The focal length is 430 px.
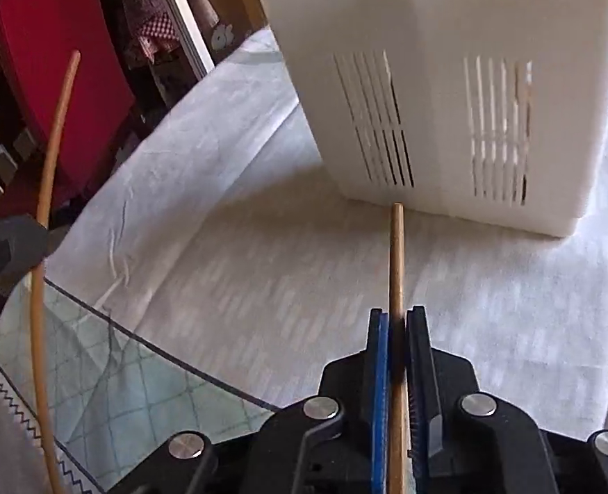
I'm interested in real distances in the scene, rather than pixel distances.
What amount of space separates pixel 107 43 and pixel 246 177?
1057 millimetres

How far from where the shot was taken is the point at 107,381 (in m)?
0.206

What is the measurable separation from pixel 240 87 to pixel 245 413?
281 mm

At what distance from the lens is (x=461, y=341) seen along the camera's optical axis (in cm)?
16.0

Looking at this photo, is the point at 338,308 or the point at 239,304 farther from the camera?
the point at 239,304

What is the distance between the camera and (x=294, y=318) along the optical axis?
0.638ft

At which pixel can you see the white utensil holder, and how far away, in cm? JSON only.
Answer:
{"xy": [463, 42], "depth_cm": 11.5}

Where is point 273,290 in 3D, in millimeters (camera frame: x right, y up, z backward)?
(-15, -21, -208)

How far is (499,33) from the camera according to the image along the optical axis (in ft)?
0.347

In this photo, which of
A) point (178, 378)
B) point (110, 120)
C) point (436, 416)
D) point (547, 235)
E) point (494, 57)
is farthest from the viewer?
point (110, 120)

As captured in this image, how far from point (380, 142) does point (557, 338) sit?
0.110 m

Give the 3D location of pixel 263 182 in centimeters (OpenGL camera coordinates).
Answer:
(-2.6, 3.9, -26.2)

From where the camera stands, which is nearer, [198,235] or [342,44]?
[342,44]

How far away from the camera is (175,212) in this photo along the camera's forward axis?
0.896 feet

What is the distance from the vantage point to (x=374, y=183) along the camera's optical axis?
0.659ft

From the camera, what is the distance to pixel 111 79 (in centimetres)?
107.7

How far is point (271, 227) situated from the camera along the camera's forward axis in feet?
0.770

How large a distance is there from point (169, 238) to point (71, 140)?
86.3 centimetres
